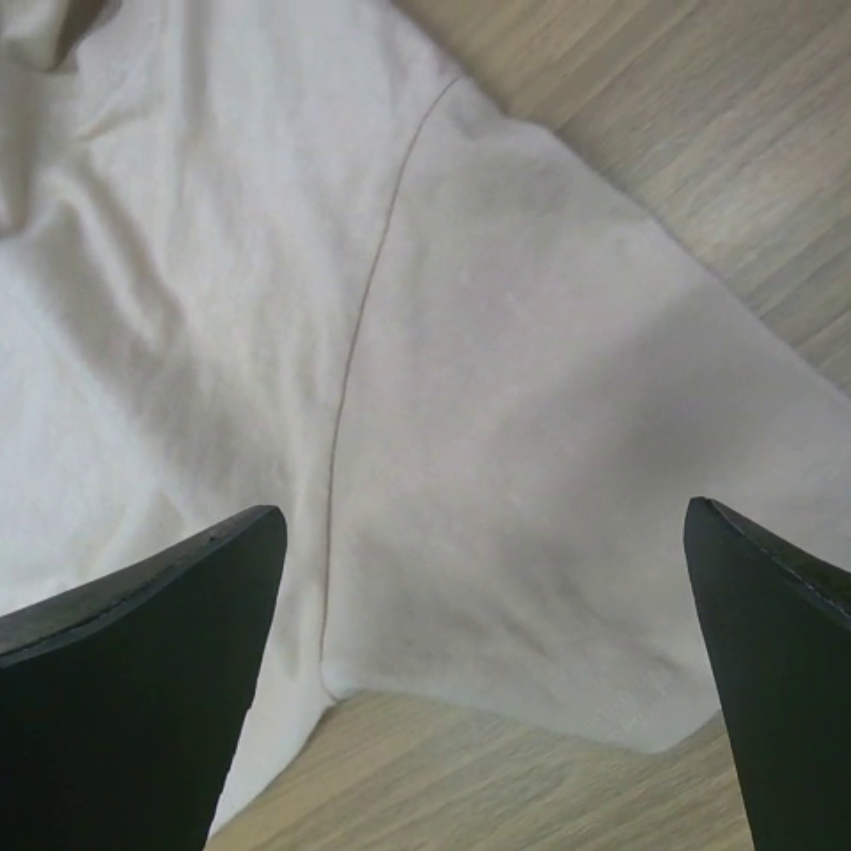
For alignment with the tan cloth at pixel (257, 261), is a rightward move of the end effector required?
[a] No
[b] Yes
[a] No
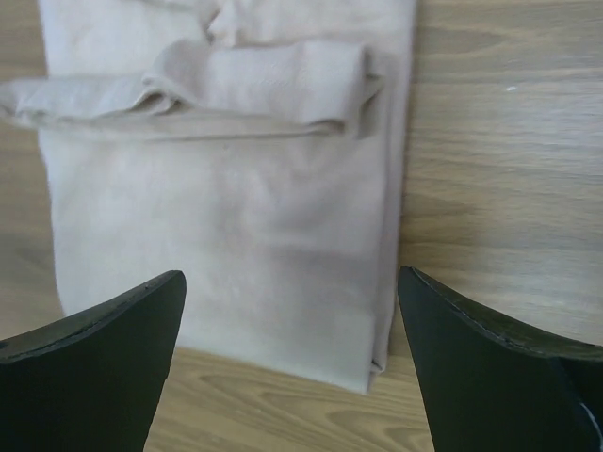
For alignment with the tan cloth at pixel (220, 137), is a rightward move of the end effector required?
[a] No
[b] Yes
[a] No
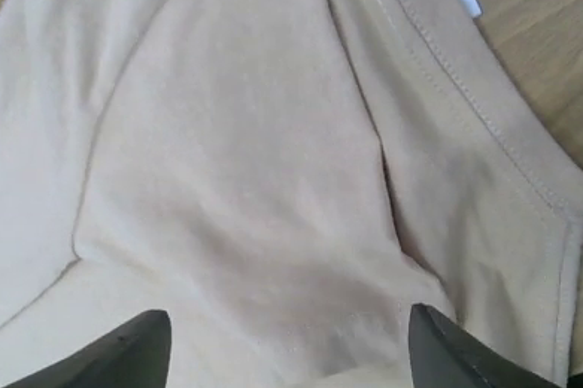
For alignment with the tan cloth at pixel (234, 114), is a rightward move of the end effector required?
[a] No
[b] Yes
[a] No
